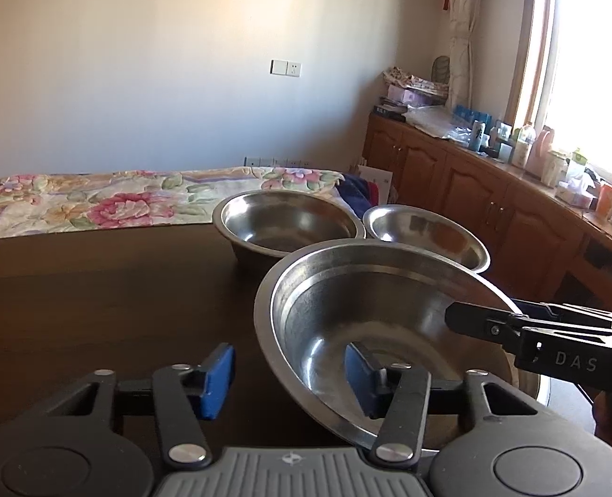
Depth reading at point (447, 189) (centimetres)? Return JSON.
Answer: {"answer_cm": 156.8}
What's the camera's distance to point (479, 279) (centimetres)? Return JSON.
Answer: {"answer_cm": 23.5}
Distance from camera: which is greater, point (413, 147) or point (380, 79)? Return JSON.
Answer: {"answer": "point (380, 79)"}
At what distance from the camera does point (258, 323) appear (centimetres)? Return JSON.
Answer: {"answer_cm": 16.4}
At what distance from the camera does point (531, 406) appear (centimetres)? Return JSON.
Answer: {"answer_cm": 7.2}
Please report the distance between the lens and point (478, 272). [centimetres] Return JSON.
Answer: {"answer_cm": 30.0}
